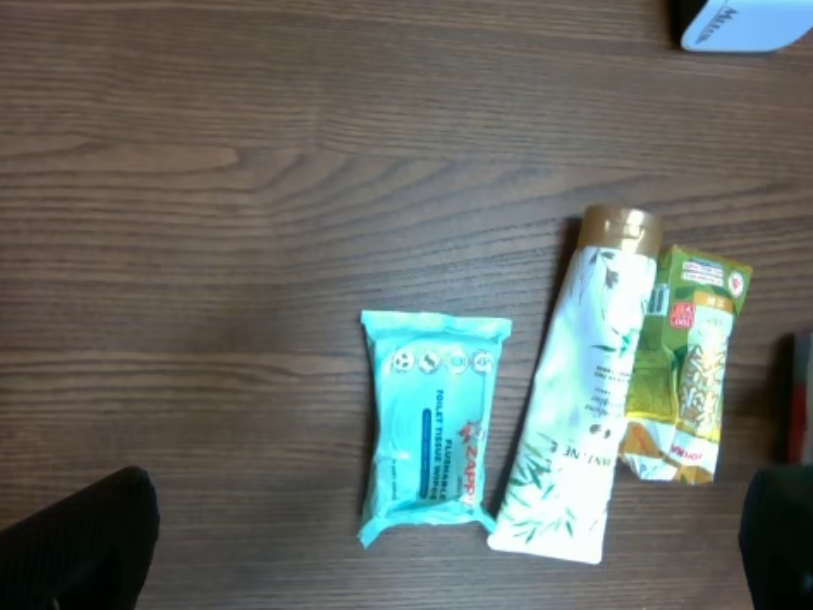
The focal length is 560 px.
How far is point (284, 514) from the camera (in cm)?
32.2
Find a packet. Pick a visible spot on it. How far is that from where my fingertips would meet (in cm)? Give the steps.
Where the fingertips would meet: at (434, 500), depth ≈ 9.5 cm
Packet: at (434, 351), depth ≈ 31.7 cm
Ahead = object depth - fingertip depth = 31.7 - 9.5 = 22.2 cm
Right of the fingertips ≈ -0.3 cm
Down from the fingertips ≈ -0.6 cm
Straight-line distance = sqrt(ahead^2 + right^2 + down^2) = sqrt(22.2^2 + (-0.3)^2 + (-0.6)^2) = 22.2 cm
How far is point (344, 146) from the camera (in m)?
0.344
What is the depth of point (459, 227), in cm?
35.1
